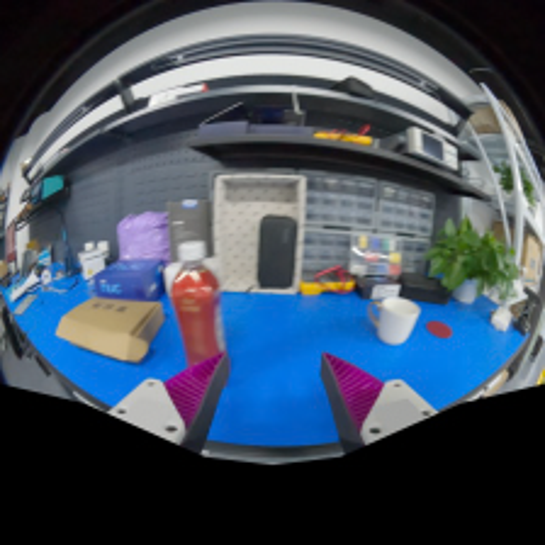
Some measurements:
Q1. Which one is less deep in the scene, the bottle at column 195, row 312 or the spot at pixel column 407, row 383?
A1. Should be the bottle at column 195, row 312.

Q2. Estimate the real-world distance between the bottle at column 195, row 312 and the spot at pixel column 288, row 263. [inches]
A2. Straight line: 16.3 in.

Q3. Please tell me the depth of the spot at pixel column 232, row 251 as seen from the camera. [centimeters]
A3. Estimated at 69.5 cm.

